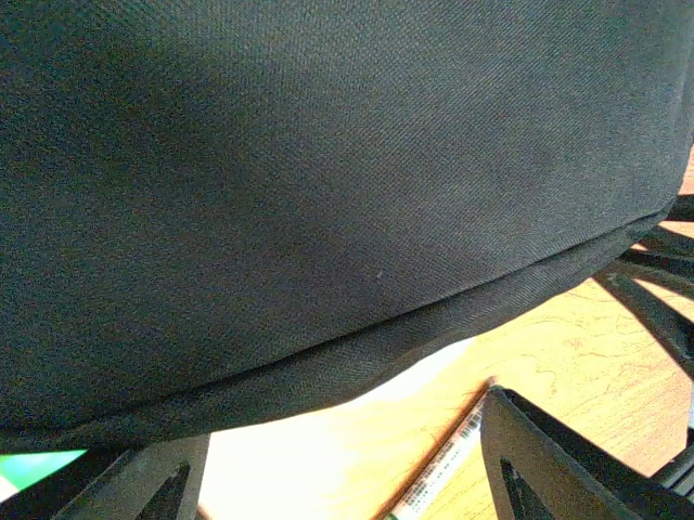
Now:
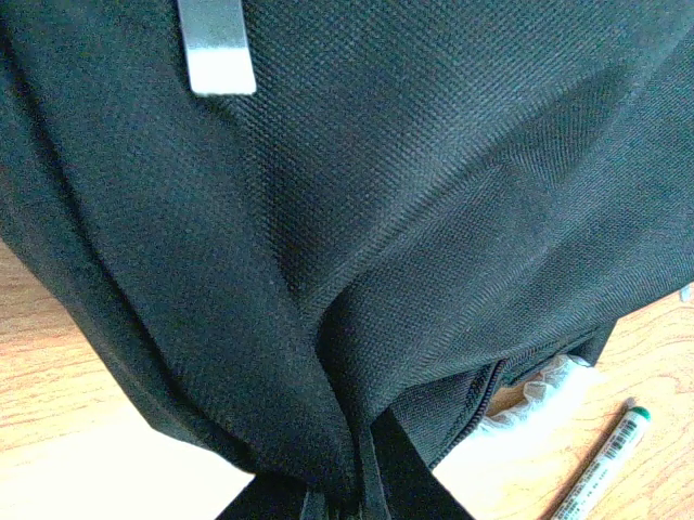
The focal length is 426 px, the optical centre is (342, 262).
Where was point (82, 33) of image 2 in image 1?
out of view
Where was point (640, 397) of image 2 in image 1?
[501, 375]
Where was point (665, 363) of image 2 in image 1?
[528, 343]
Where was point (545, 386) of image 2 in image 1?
hidden
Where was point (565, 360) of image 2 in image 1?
hidden
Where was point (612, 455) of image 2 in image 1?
[466, 434]
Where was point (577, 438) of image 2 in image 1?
[435, 417]
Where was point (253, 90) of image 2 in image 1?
out of view
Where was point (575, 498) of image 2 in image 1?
[424, 480]
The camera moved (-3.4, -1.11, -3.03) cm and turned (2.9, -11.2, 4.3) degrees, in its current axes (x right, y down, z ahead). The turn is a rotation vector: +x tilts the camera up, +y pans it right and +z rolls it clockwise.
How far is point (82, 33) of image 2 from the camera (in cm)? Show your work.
Match in image 1: out of view, so can't triangulate
Depth ~ 8.2 cm
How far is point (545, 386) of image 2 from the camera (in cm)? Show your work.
Match in image 1: hidden, so can't triangulate
Depth ~ 20.7 cm
